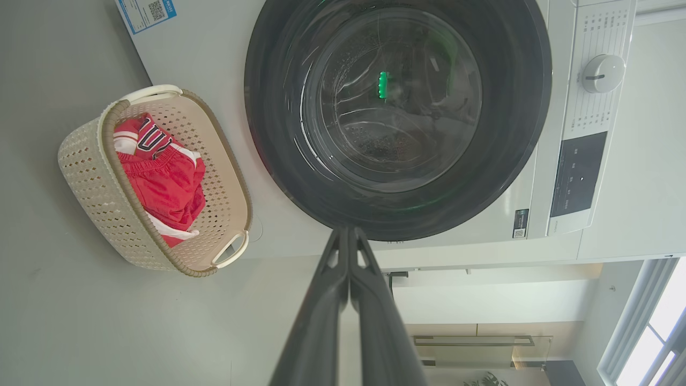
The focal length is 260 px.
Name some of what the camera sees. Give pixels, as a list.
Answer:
- door (526, 133)

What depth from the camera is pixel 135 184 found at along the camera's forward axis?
0.365 meters

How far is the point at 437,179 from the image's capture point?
47.9 centimetres
